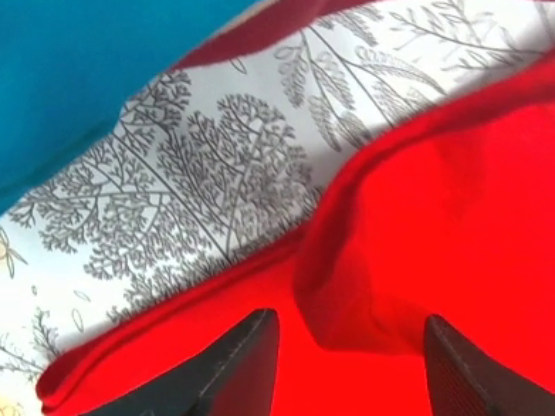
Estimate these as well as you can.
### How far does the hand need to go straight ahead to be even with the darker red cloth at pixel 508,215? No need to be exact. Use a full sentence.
Along the tool axis, the darker red cloth at pixel 508,215 sits beyond the tool tip by 45 millimetres.

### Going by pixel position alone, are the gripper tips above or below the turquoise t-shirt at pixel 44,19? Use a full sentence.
In the photo, the gripper tips are below the turquoise t-shirt at pixel 44,19.

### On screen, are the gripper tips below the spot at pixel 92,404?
No.

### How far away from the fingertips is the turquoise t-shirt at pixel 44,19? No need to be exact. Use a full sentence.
The Euclidean distance from the gripper fingertips to the turquoise t-shirt at pixel 44,19 is 100 millimetres.

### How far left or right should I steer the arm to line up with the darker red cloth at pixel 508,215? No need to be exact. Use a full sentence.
The side offset from the fingertips to the darker red cloth at pixel 508,215 works out to 52 millimetres right.

